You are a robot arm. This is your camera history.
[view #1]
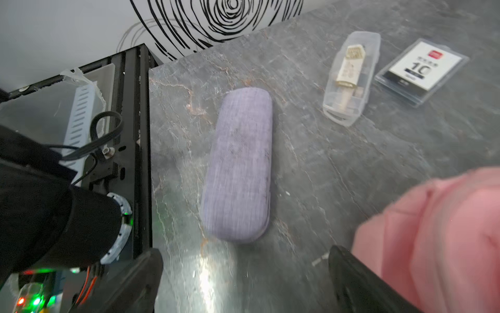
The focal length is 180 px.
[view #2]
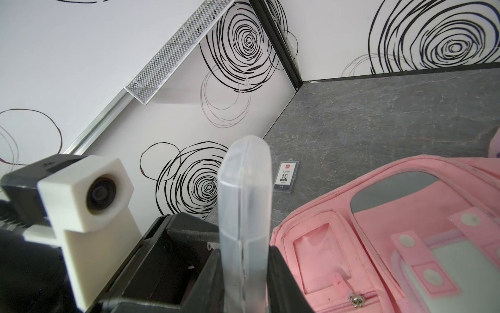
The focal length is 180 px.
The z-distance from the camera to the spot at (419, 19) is 386mm.
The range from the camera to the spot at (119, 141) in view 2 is 477mm.
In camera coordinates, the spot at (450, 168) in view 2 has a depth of 221mm.
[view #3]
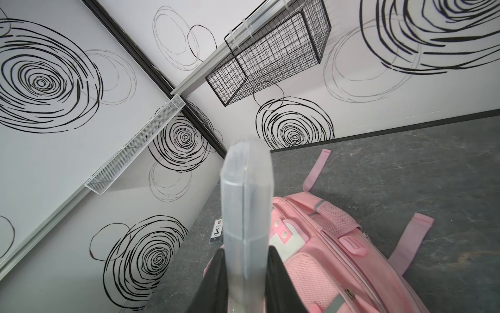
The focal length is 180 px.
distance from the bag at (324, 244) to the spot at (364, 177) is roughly 239mm
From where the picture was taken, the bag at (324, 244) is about 299mm away.
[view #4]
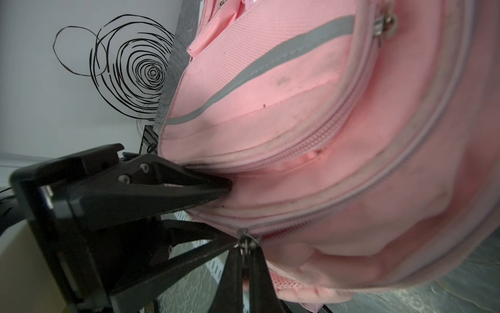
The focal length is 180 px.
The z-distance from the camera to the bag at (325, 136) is 70mm.
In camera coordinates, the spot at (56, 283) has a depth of 92mm.
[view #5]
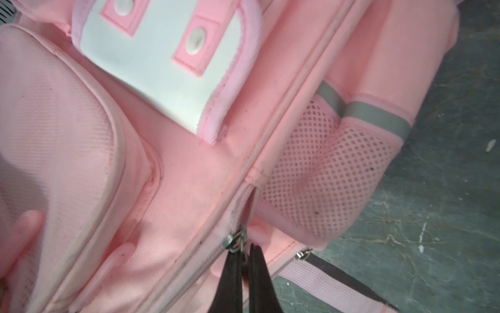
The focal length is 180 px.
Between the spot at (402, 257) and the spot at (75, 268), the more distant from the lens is the spot at (402, 257).
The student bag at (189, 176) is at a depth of 94mm.
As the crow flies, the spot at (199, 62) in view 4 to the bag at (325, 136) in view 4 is 147mm.
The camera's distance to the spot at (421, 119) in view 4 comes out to 57mm.
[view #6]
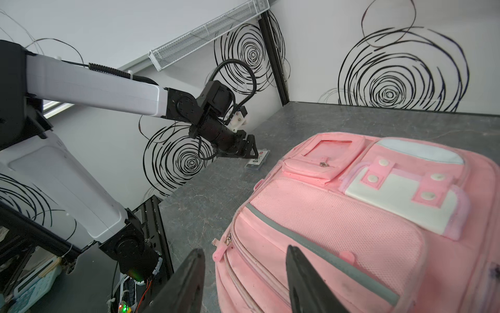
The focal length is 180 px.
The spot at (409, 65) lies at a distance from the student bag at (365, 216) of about 496mm.
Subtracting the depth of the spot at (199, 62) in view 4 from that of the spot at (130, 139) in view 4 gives 497mm.
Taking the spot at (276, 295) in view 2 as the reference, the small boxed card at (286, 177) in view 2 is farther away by 401mm.
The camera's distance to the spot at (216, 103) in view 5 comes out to 79mm.
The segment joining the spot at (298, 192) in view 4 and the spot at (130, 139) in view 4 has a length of 750mm.
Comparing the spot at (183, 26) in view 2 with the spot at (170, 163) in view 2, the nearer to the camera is the spot at (183, 26) in view 2.
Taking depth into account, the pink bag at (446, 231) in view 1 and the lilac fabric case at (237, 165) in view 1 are 135mm apart.
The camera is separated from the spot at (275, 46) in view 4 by 97mm.
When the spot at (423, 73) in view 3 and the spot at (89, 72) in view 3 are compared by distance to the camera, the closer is the spot at (423, 73) in view 3.
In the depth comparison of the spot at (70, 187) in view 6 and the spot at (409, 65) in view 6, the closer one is the spot at (70, 187) in view 6.
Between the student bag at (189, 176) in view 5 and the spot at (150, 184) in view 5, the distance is 24mm.
